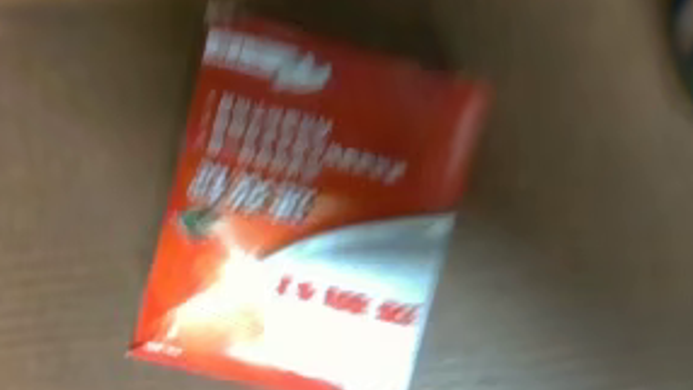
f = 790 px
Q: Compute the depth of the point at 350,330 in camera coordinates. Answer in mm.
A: 194mm
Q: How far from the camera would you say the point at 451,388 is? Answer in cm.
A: 22.6cm
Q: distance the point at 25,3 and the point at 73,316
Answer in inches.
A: 3.6in
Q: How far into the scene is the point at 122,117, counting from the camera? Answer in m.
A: 0.233m
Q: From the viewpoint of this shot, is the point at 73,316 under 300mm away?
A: yes
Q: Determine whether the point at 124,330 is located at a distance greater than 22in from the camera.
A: no
